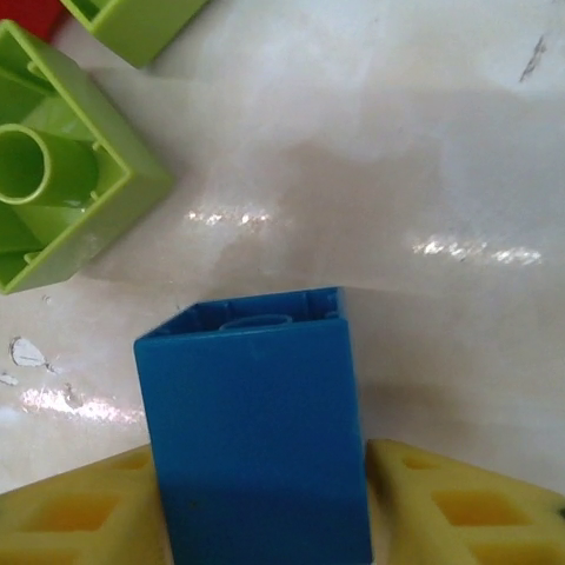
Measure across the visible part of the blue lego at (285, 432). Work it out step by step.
Real size ≈ 3.2 cm
Opposite edges: (153, 448), (358, 424)
Size in the image = sqrt((358 - 153)^2 + (448 - 424)^2) = 206 px
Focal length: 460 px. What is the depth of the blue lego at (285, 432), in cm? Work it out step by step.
Distance = focal length * real size / size in the image = 460 * 3.2 / 206 = 7.1 cm
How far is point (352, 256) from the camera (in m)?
0.092
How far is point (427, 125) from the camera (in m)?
0.087
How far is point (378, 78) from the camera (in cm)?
8.7
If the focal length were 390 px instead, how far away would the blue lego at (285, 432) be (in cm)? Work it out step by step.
Distance = focal length * real size / size in the image = 390 * 3.2 / 206 = 6.1 cm
